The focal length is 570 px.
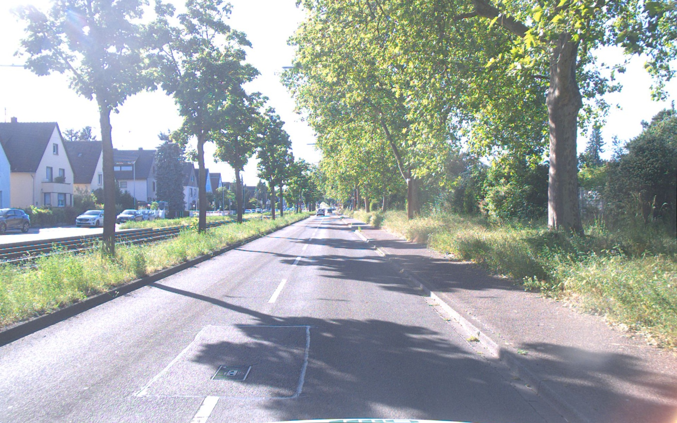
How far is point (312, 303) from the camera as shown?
30.1ft

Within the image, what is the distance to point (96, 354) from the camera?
5.90m

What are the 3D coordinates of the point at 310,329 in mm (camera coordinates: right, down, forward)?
(-419, 1459, 7208)

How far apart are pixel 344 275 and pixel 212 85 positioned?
12885mm

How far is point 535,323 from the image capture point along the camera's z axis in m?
7.08

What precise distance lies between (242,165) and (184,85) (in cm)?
1310

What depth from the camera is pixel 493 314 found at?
7.70 m

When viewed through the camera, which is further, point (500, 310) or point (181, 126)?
point (181, 126)

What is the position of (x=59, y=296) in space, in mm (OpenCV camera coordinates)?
(-4159, 1226, 8318)

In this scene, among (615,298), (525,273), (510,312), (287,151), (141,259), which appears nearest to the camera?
(615,298)

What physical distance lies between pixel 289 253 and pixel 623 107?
11.1 meters

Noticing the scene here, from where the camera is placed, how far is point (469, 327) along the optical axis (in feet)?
24.4

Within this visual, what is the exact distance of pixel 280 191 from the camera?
63289 mm

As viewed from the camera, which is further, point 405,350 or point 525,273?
point 525,273

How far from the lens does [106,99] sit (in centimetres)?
1284

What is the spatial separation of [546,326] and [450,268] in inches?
244

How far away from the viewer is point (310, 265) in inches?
588

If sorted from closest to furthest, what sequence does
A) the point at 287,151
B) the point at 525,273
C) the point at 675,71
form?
the point at 525,273 < the point at 675,71 < the point at 287,151

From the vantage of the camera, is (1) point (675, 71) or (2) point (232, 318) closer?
(2) point (232, 318)

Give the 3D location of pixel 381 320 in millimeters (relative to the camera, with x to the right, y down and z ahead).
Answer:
(516, 1470, 7803)

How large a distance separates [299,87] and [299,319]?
24158 mm

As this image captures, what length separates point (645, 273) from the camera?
683cm

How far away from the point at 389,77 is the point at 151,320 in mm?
12850
